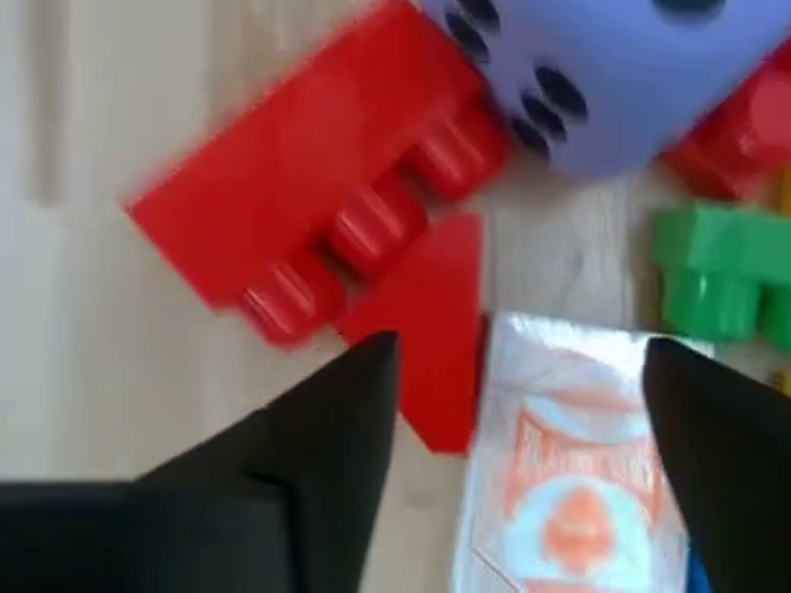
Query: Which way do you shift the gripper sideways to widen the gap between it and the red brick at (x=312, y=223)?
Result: right
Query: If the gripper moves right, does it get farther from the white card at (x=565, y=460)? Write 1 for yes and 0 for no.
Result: 0
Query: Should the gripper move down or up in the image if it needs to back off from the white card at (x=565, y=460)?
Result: up
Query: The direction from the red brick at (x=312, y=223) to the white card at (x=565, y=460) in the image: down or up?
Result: down
